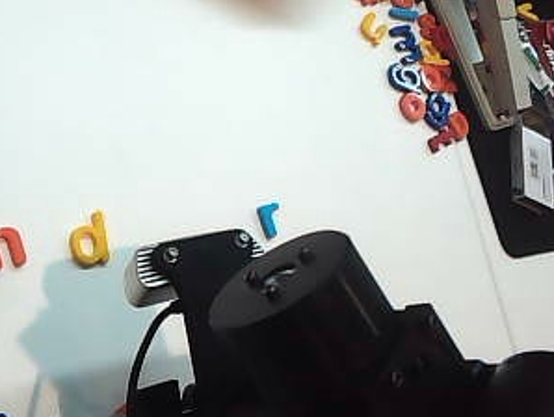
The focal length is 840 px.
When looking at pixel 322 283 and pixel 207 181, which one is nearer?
pixel 322 283

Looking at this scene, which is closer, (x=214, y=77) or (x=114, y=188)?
(x=114, y=188)

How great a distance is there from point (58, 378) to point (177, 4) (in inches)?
11.06

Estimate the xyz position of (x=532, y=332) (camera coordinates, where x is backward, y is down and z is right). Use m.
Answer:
(-0.726, 0.101, 0.208)

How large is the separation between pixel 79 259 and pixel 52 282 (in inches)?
0.85

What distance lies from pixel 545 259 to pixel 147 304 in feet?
1.54

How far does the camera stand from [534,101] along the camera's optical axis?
0.80 meters

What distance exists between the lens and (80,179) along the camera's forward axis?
51.0 cm

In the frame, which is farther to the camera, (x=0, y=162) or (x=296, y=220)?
(x=296, y=220)

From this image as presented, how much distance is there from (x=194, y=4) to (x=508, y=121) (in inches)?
12.50

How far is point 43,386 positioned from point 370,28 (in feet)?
1.36

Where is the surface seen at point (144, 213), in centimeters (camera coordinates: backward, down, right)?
(-53.1, 0.3, -8.4)

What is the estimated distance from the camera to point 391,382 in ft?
0.96

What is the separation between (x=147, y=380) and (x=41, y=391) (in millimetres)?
67

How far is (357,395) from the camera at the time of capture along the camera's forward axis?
0.29 m

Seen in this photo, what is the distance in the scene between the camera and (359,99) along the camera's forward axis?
2.249 feet

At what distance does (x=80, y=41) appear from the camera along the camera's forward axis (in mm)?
539

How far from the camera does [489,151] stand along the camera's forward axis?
76.2cm

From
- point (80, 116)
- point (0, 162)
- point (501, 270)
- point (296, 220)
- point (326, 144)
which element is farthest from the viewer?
point (501, 270)

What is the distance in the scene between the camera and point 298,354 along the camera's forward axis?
0.960 ft

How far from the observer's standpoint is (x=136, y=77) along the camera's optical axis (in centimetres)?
55.8

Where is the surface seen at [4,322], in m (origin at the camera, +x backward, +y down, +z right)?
(-0.456, 0.064, -0.150)

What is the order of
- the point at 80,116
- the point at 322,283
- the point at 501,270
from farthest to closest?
the point at 501,270, the point at 80,116, the point at 322,283
